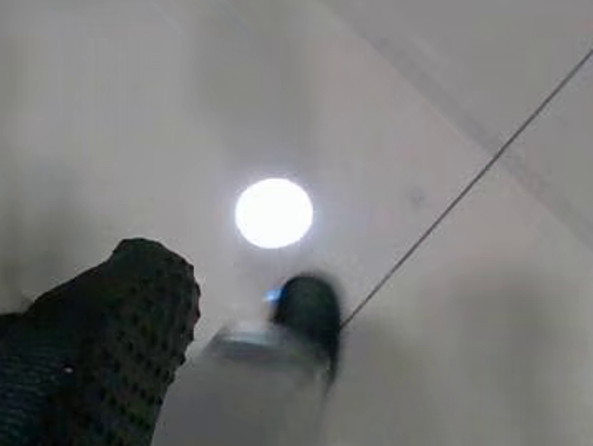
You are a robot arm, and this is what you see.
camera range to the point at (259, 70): 60.1 cm.
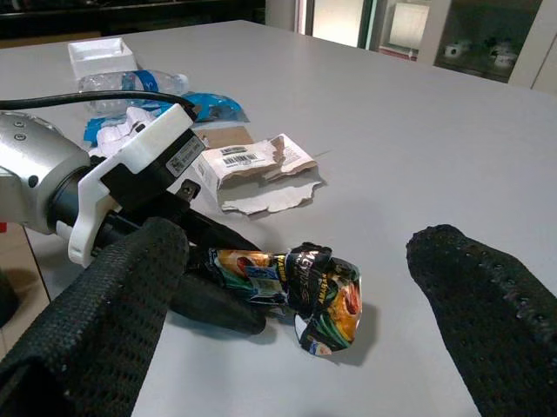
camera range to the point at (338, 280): 18.8 cm.
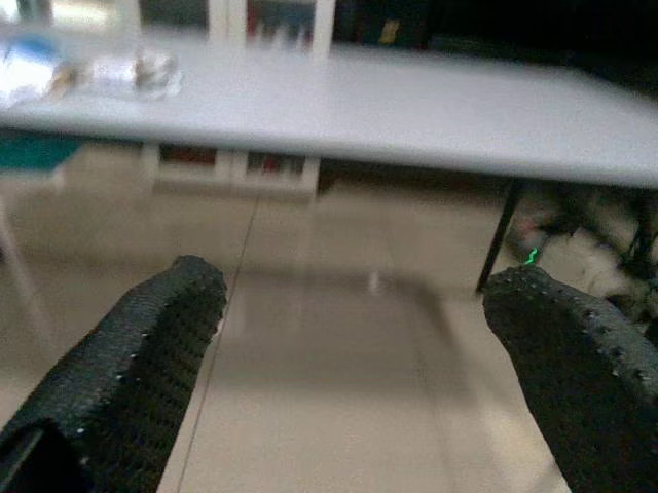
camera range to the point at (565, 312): 7.6 cm.
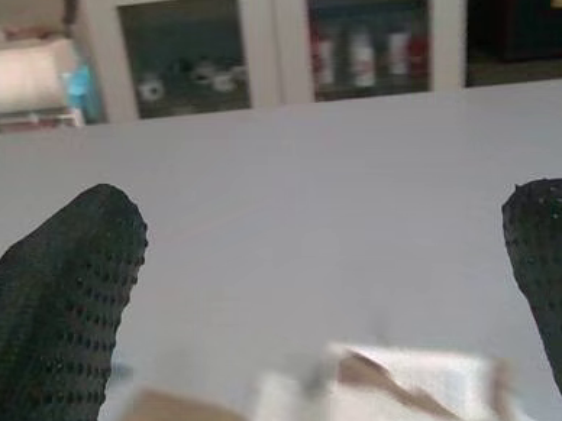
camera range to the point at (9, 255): 8.0 cm.
